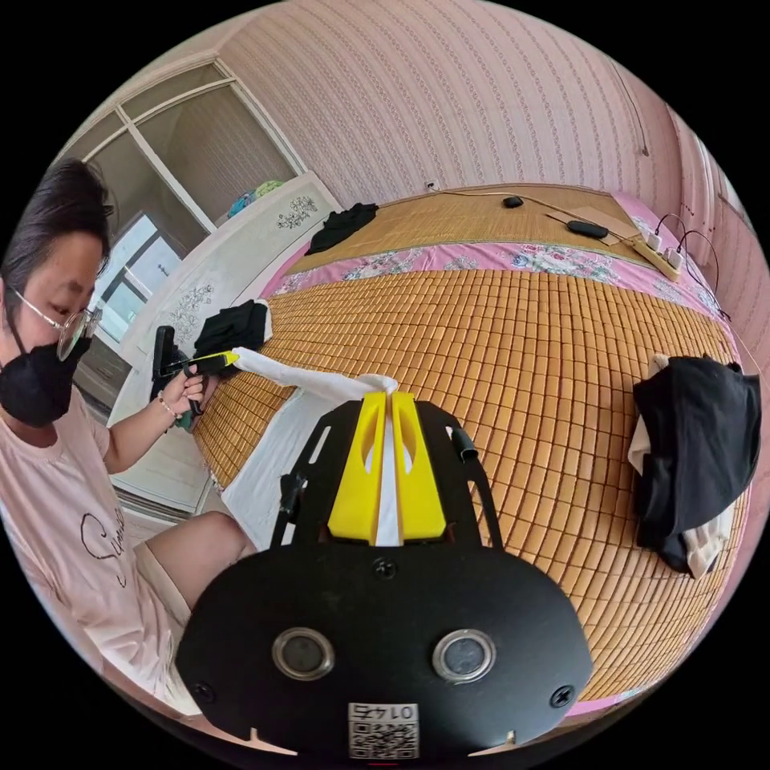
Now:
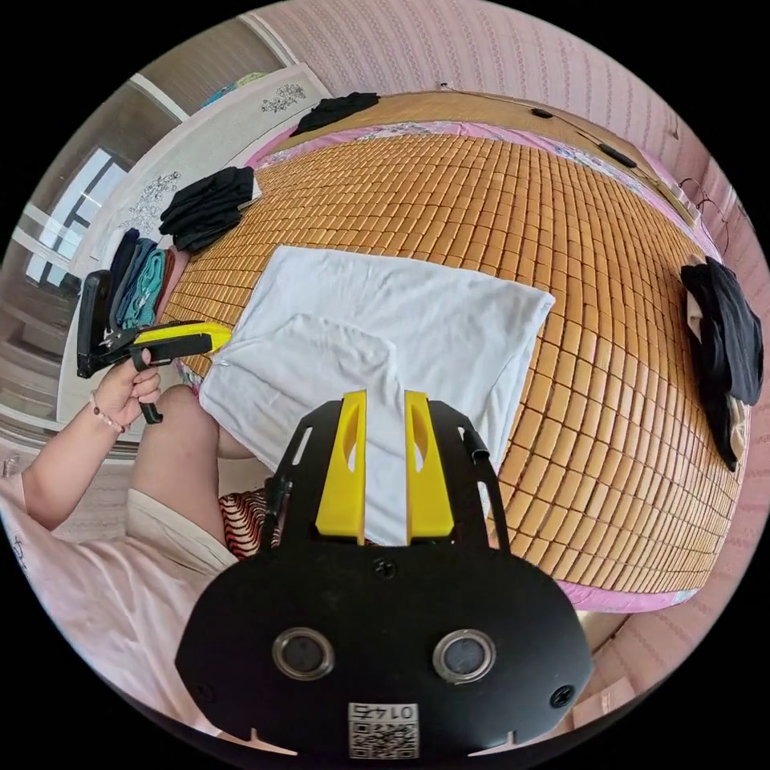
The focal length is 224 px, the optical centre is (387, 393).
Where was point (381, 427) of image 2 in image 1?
hidden
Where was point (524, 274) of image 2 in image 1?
hidden
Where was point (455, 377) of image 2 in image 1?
hidden
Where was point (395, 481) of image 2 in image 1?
hidden
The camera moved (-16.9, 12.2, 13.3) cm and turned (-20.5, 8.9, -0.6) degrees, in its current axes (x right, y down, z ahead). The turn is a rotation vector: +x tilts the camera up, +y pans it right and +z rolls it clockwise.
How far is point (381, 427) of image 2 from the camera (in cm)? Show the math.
In image 1: hidden, so can't triangulate
Depth by eye ≈ 24.2 cm
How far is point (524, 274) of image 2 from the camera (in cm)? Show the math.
In image 1: hidden, so can't triangulate
Depth by eye ≈ 23.7 cm
